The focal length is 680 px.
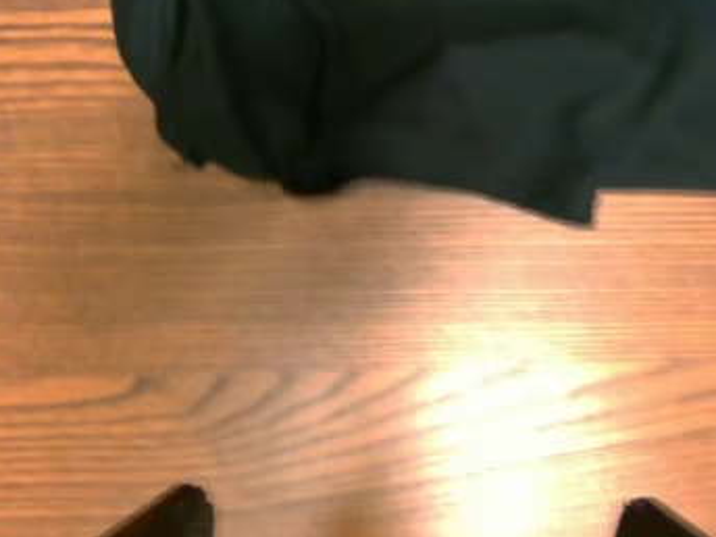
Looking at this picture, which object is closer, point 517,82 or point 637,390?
point 517,82

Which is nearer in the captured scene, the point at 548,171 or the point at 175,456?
the point at 548,171

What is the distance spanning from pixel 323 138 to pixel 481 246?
84 millimetres

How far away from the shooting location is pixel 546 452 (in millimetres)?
331

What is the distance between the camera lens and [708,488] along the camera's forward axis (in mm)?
333

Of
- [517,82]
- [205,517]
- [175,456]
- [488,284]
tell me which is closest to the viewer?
[205,517]

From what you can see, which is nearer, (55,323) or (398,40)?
(398,40)

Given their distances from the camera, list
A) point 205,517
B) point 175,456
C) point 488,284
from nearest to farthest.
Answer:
point 205,517 < point 488,284 < point 175,456

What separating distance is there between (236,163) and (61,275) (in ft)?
0.352

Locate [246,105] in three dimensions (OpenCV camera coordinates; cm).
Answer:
(-4.1, -6.1, 26.1)

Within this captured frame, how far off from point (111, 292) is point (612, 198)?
22.6 cm

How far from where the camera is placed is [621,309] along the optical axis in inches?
11.90

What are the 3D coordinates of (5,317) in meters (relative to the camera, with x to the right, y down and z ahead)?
(-0.159, 0.023, 0.321)

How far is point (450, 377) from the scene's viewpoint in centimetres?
31.9

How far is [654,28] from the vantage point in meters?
0.247

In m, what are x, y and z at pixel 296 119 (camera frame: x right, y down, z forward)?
(-0.023, -0.057, 0.266)

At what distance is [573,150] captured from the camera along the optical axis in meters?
0.266

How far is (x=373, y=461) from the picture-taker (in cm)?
33.7

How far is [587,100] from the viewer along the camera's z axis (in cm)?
25.8

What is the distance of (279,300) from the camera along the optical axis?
0.311 metres

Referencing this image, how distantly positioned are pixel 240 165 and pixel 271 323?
82mm

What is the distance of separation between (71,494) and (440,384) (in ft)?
0.644

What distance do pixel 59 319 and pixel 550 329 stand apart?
22.5cm
